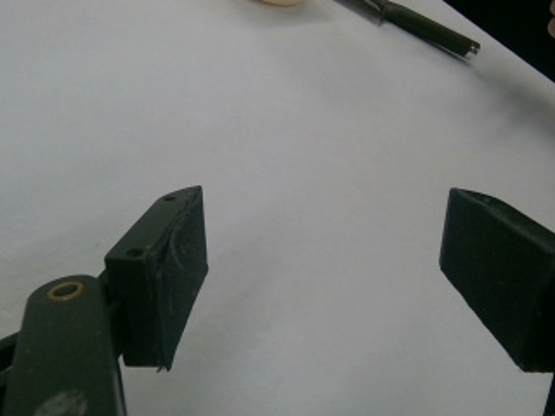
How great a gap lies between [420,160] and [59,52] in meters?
0.235

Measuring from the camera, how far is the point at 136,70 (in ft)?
0.709

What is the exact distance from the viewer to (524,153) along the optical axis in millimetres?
338

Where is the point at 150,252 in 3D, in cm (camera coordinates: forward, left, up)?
(7.0, 2.3, -0.8)

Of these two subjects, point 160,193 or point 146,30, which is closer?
point 160,193

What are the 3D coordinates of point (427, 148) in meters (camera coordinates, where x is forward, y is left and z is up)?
(0.284, -0.114, 0.046)

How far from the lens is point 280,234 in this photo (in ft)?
0.606

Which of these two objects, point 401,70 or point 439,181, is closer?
point 439,181

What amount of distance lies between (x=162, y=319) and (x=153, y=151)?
0.130 metres

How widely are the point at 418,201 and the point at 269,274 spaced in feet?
0.405

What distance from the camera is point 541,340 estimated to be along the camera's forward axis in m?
0.072

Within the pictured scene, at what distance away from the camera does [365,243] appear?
0.203m

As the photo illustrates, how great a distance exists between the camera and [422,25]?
401 millimetres

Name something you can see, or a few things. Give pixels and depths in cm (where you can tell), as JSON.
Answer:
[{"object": "comb", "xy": [427, 25], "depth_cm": 40.1}, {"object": "cream ringed holder", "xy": [278, 2]}]

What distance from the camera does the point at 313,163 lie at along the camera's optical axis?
22.5 centimetres

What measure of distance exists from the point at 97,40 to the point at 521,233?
234 mm

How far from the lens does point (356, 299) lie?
180 millimetres

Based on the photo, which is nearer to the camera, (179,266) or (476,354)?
(179,266)
